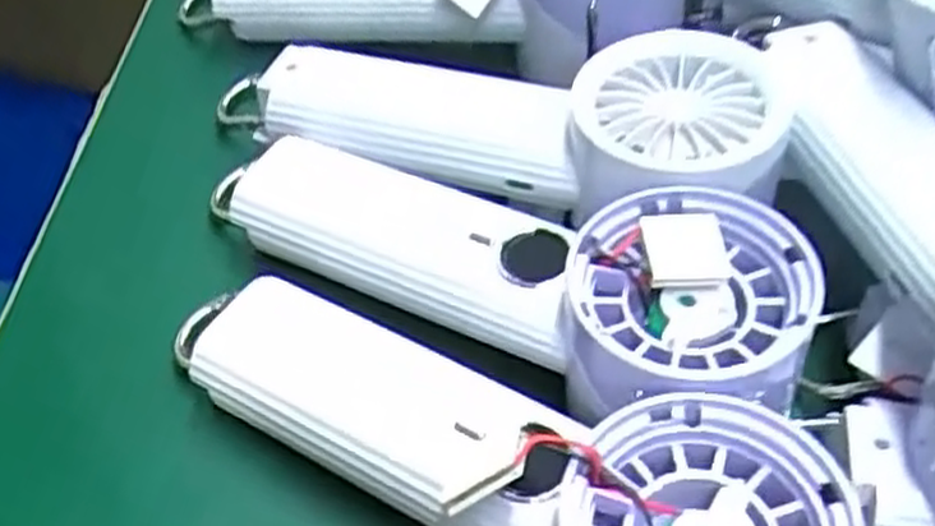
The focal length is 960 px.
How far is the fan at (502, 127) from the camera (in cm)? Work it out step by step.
Endpoints: (216, 120), (788, 98)
Physical span ≈ 18.9 cm
Span in pixels = √((788 − 216)² + (120 − 98)²) = 572 px
Distance from the camera = focal length × physical span / span in pixels = 960 × 18.9 / 572 = 31.7 cm
